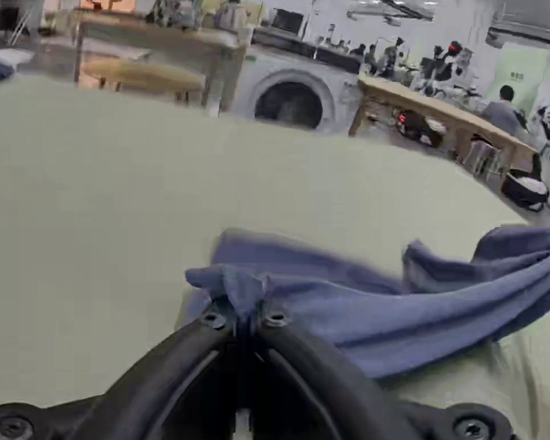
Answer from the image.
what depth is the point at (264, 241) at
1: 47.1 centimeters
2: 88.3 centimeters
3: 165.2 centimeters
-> 1
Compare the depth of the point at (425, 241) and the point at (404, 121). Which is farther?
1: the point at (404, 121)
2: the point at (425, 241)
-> 1
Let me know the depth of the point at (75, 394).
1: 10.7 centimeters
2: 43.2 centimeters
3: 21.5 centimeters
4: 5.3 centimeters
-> 3
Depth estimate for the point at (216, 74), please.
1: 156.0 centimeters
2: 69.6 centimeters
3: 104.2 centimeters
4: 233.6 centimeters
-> 1
